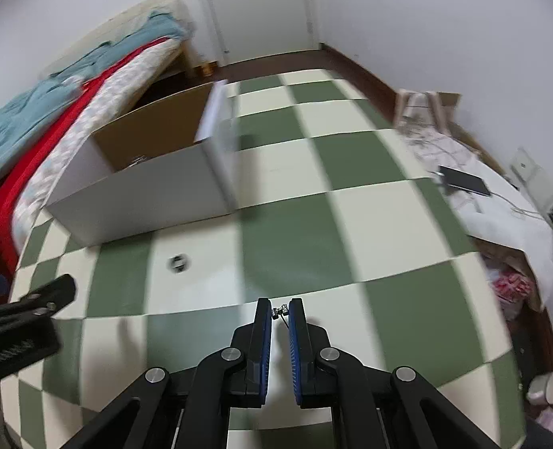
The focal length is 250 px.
### Quick one: the point at 231,57 nearer the lens than the point at 70,203? Yes or no?
no

### How far does the camera sit from the point at 486,203? Roughly is fine. Write numbers in words.
forty-one centimetres

### Which one is more in the foreground, the point at 313,410 or the point at 239,35?
the point at 313,410

### What's the depth to the point at 287,388? Roughly is fine. Write numbers in words.
eleven centimetres

### Compute the depth of the point at 264,209 in camera coordinates. Roughly is fine. Write numbers in words.
nineteen centimetres

